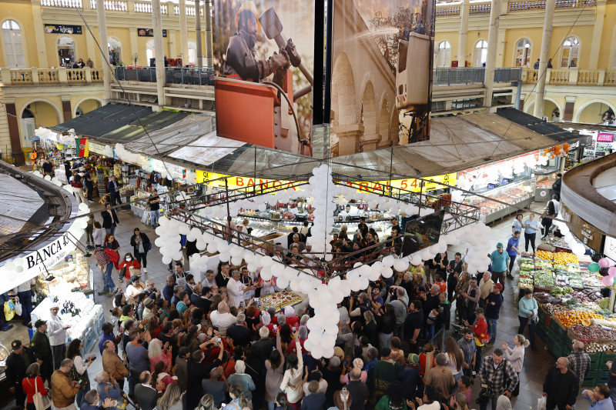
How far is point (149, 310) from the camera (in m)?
8.70
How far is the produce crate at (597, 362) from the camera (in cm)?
837.5
